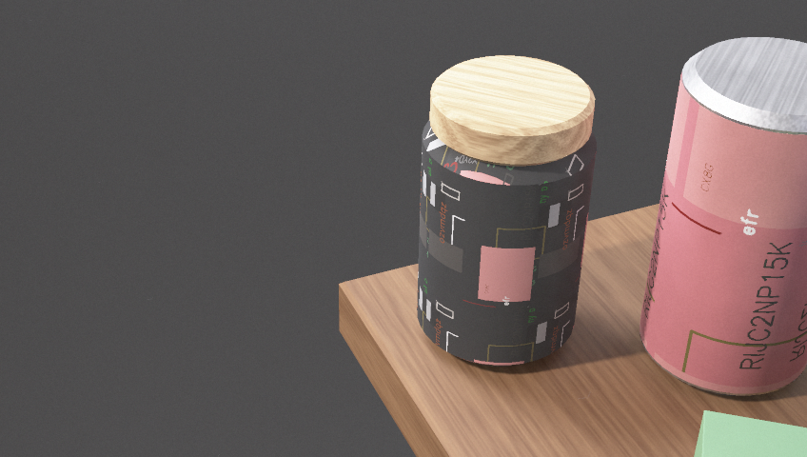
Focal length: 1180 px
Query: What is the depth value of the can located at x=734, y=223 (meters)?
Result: 0.41 m
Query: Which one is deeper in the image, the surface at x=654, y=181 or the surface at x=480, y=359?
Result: The surface at x=654, y=181
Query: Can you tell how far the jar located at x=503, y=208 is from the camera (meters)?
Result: 0.41 m
